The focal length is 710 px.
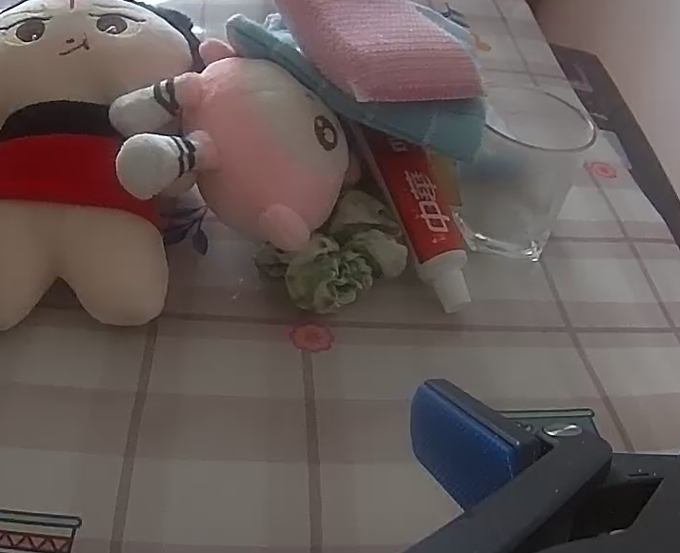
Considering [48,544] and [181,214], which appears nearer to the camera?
[48,544]

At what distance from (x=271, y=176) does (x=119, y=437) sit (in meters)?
0.127

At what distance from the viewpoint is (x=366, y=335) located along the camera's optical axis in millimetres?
334

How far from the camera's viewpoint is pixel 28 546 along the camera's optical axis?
0.729 feet

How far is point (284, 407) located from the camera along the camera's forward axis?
0.946ft

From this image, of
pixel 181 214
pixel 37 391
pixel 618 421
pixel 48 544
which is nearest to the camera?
pixel 48 544

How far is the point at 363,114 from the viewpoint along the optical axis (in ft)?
1.092

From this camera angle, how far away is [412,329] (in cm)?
34.1

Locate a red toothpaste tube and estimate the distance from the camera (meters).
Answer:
[426, 214], 0.356 meters

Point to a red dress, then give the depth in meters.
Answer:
(61, 176), 0.292 meters

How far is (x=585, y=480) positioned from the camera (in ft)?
0.289

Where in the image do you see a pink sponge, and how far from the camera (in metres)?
(367, 33), 0.316 metres

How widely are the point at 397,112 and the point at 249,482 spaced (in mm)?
180

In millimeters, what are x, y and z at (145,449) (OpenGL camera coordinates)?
(-72, -68, -260)

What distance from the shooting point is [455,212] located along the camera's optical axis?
1.321 feet

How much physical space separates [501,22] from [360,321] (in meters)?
0.415

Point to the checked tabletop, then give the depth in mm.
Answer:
(383, 385), 308 mm

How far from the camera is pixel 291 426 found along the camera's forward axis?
0.280m

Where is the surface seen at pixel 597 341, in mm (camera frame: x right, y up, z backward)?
(134, -35, -351)

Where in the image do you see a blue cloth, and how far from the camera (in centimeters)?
(438,120), 33.5 centimeters

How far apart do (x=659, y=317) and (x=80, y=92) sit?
0.329 m

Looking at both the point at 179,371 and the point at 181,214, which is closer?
the point at 179,371
